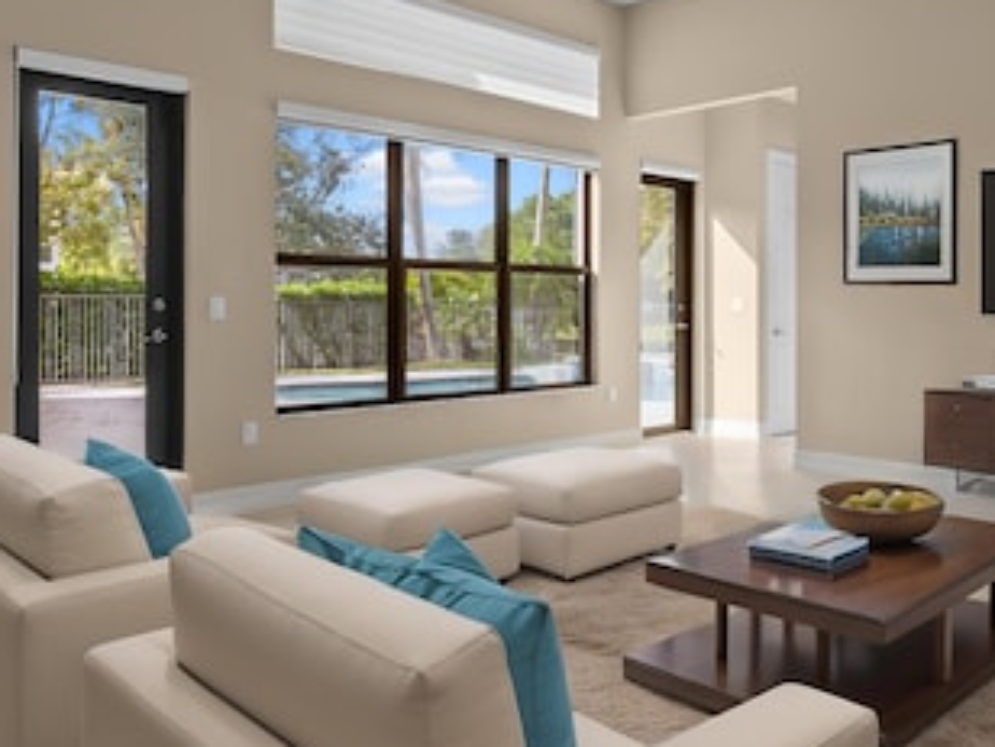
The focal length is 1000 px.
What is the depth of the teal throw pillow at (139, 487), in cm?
224.4
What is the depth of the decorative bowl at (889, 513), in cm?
300.6
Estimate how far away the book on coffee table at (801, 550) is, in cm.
289.8
